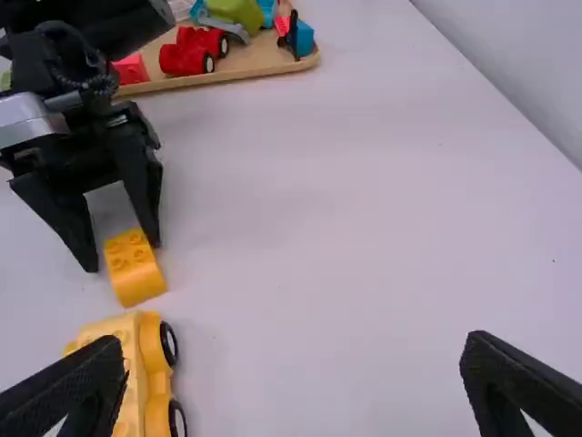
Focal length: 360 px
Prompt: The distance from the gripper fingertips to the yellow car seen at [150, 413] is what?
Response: Around 13 cm

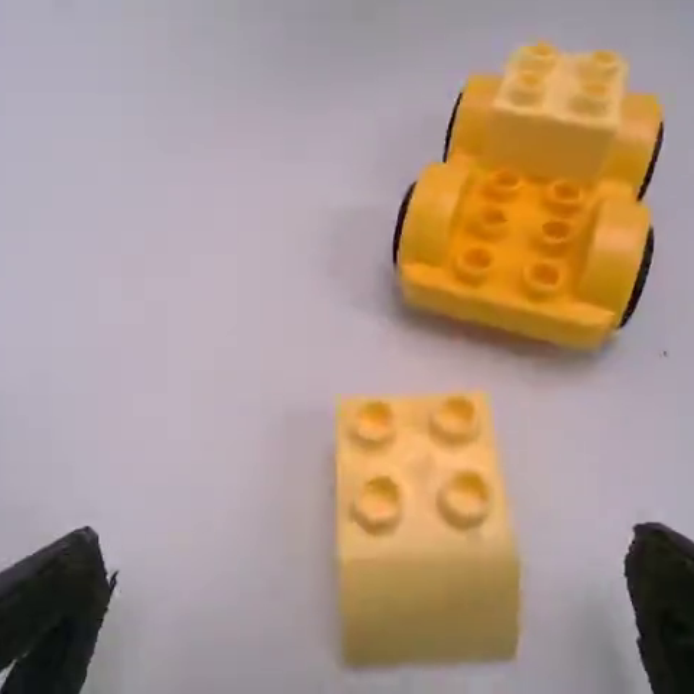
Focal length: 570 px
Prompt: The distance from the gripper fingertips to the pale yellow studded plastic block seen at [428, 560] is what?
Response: Around 1 cm

